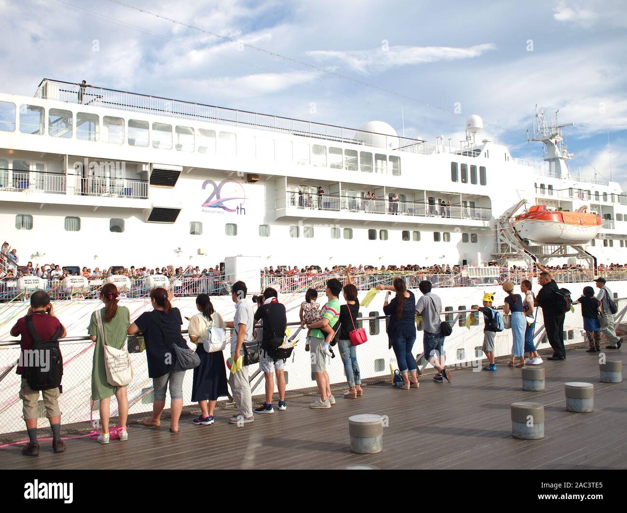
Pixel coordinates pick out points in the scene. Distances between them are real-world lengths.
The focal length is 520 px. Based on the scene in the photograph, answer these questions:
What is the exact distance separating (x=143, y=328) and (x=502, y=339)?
14.3 metres

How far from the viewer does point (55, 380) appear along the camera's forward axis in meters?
5.74

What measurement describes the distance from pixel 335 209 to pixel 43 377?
65.6 feet

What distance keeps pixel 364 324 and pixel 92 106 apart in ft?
43.5

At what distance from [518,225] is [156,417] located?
2928 centimetres

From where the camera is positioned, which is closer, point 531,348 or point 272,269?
point 531,348

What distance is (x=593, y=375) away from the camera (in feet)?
33.7

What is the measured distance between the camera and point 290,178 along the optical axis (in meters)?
24.5

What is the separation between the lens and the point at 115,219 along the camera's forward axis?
1964 cm

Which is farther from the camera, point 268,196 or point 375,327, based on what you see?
point 268,196

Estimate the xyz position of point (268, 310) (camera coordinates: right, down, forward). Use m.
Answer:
(-0.65, 0.79, 7.54)

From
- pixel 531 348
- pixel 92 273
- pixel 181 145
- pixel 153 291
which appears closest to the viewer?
pixel 153 291

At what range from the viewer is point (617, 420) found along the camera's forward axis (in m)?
6.80

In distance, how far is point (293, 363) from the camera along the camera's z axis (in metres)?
15.5

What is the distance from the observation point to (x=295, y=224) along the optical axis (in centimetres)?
2433

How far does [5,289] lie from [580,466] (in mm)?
14272

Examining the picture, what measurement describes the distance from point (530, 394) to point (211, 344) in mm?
5495

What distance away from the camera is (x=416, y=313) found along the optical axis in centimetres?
972

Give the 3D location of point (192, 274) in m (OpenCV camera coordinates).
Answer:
(-4.33, 0.65, 18.58)

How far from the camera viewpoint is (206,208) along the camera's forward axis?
71.4 feet

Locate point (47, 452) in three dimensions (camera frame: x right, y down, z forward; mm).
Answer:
(-2994, 2213, 5863)
